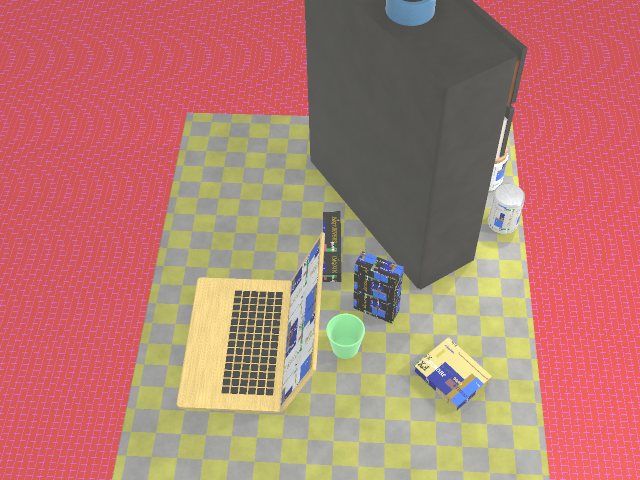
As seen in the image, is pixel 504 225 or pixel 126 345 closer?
pixel 504 225

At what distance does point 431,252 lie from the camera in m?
1.939

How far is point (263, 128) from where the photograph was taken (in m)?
2.361

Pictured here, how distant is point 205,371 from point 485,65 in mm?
879

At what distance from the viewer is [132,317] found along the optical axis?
305.9cm

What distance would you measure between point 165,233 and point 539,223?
1644 millimetres

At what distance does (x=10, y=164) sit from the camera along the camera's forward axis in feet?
11.475

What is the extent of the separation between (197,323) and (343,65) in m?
0.659

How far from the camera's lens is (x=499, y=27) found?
165.1 centimetres

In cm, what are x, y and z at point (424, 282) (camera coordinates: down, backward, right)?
(9.8, -202.7, 24.1)

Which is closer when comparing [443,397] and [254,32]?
[443,397]

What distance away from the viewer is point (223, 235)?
214.7 centimetres

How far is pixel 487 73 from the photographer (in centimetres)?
156.8

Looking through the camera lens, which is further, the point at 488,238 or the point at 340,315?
the point at 488,238

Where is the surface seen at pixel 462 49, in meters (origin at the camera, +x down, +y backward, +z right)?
(-0.346, -1.594, 0.259)

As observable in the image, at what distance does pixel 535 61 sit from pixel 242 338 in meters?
2.375

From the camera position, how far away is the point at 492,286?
204.5cm

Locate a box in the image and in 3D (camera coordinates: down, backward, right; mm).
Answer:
(452, 373), at (287, -1885, 285)
